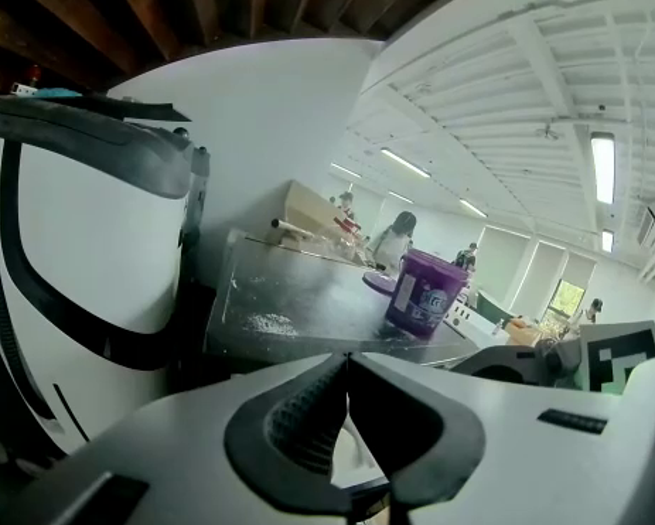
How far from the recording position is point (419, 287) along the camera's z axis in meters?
0.435

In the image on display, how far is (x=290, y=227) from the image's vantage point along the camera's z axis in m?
0.929

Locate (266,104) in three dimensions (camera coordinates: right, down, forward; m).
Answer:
(-0.437, -1.082, 1.240)

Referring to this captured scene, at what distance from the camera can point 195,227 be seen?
43.74 inches

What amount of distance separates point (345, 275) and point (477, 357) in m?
0.535

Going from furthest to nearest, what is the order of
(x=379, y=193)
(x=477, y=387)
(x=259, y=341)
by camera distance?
1. (x=379, y=193)
2. (x=259, y=341)
3. (x=477, y=387)

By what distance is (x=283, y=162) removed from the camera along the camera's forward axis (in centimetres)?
146.8

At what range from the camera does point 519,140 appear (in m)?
1.763

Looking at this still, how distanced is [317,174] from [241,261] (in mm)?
1314

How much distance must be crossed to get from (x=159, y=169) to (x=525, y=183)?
171.73 inches

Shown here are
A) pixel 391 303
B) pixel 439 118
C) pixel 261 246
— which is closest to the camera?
pixel 391 303

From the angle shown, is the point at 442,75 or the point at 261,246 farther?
the point at 442,75

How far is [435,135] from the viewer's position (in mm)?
2449

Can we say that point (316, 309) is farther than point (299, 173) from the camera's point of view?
No

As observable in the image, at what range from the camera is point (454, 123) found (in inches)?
85.68

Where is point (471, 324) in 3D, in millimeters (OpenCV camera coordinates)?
(1948, 877, 2502)

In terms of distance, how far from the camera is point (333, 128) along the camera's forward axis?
1.492 metres

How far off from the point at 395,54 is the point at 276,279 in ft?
6.452

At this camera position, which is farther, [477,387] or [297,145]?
[297,145]

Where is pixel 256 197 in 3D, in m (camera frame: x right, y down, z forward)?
(-0.524, -0.474, 1.502)

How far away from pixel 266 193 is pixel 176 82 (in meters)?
0.999

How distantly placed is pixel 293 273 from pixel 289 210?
1005 millimetres

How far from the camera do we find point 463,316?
2.687m
